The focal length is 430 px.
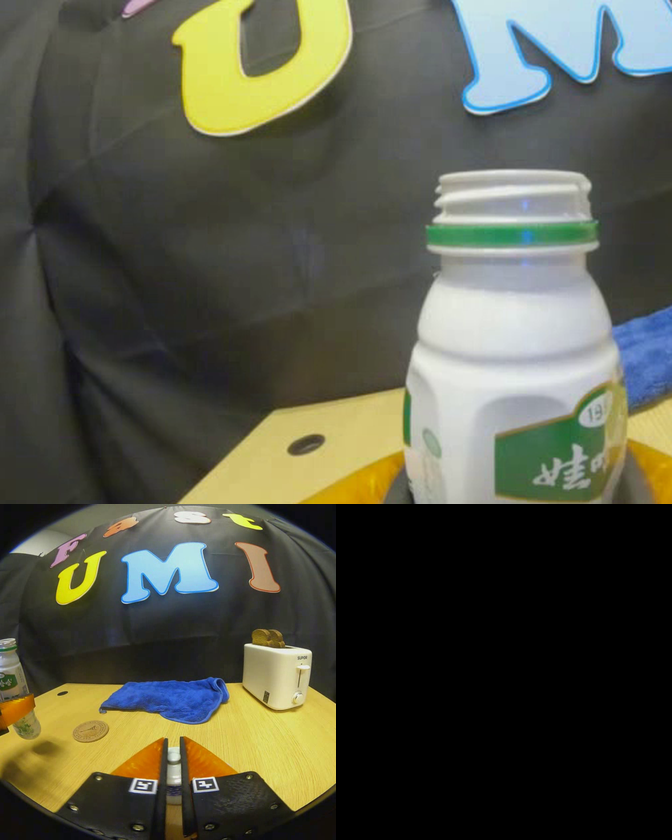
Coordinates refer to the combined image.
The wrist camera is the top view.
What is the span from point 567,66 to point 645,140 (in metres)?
0.160

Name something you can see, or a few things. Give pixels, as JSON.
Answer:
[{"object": "water bottle", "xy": [516, 401]}]

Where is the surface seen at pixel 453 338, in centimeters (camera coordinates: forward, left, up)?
(7.9, -2.2, -1.9)

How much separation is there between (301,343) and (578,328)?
58.0cm

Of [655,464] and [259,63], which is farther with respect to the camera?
[259,63]

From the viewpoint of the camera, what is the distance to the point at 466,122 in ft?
1.686

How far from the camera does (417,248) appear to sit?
54.9cm

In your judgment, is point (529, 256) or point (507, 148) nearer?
point (529, 256)

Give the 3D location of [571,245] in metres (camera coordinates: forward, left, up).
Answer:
(0.071, -0.044, 0.002)

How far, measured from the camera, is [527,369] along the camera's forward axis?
7.0 centimetres

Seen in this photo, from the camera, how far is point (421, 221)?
1.783 feet

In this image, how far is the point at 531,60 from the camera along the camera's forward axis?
47.5 centimetres

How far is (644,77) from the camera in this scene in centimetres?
42.2

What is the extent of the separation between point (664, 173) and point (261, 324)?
628mm

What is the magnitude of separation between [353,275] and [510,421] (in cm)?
51.1

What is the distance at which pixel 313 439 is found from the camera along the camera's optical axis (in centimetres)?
52.2

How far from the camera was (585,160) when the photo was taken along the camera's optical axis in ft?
1.526

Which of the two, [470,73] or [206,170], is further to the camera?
[206,170]
